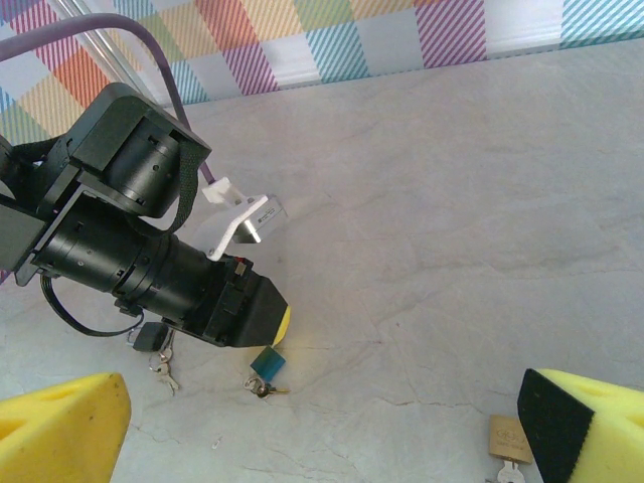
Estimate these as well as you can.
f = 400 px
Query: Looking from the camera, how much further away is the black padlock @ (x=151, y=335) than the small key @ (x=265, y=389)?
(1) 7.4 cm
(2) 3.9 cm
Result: (1)
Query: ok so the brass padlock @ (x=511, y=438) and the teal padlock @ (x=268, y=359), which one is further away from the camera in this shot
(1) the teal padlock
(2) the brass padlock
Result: (1)
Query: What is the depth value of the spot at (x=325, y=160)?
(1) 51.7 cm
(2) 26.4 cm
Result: (1)
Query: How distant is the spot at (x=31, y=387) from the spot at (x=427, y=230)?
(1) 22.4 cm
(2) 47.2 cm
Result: (2)
